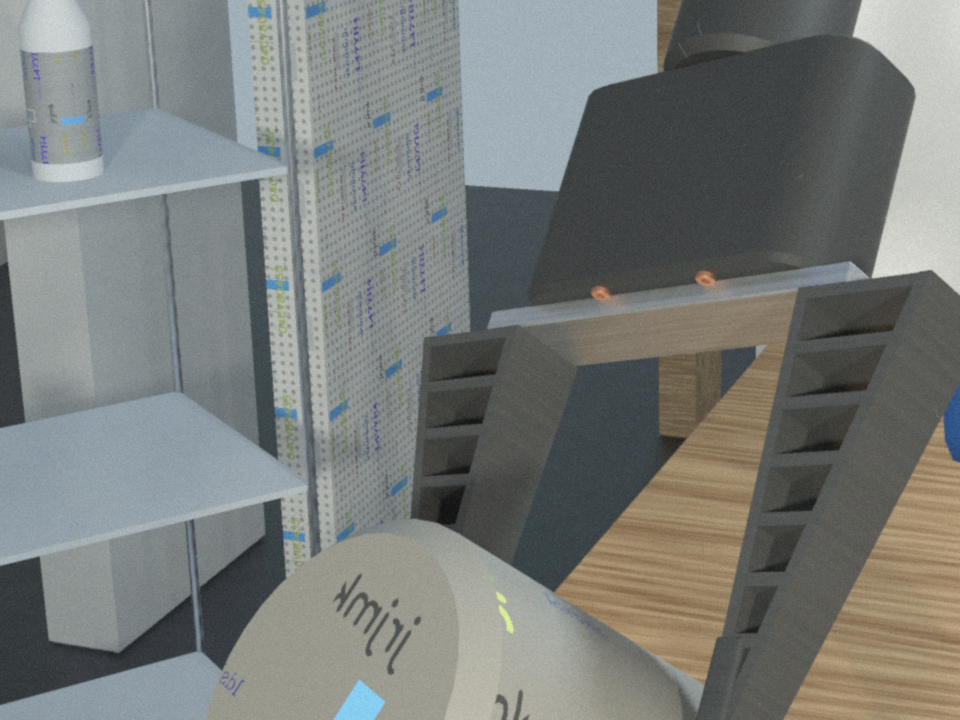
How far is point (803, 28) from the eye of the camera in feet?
1.746

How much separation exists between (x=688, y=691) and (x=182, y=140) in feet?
4.932

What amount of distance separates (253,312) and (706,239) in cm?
394.3

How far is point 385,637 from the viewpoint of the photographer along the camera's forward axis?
43.0 centimetres

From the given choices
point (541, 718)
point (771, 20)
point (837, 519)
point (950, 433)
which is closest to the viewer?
point (541, 718)

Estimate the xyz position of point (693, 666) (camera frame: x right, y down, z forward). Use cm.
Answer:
(9.5, 13.6, 94.0)

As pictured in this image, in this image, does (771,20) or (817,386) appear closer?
(817,386)

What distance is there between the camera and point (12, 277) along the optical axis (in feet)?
9.127

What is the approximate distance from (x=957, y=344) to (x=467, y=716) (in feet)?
0.467

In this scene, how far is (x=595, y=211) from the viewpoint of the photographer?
1.766ft

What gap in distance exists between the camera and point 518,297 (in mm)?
4451

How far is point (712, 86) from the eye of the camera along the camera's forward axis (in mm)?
530

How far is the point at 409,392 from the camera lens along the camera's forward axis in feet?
8.447

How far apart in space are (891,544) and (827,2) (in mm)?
565

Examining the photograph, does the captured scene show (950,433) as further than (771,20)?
Yes

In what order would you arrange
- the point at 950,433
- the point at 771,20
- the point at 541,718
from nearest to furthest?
the point at 541,718, the point at 771,20, the point at 950,433

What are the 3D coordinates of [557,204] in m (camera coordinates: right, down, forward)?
(0.020, -0.041, 0.552)

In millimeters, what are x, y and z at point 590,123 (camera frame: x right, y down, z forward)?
(29, -62, 558)

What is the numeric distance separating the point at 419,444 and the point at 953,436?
0.785ft

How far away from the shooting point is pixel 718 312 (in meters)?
0.506

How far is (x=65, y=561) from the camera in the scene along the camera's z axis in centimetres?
289.7

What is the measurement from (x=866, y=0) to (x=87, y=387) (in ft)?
5.583

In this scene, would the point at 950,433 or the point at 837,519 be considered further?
the point at 950,433
